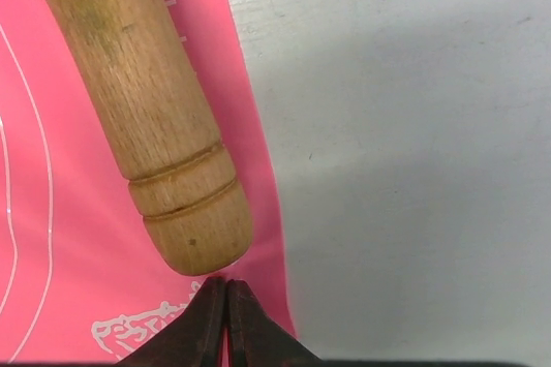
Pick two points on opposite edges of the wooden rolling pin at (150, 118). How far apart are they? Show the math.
Actual span ≈ 2.7 cm
Opposite edges: (107, 137), (204, 95)
Apparent span = √((204 - 107)² + (137 - 95)²) = 106 px
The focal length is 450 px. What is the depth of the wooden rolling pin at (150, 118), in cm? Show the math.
Distance = focal length × actual span / apparent span = 450 × 2.7 / 106 = 11.5 cm
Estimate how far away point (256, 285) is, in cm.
14.8
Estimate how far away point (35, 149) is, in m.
0.135
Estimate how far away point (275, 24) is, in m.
0.119
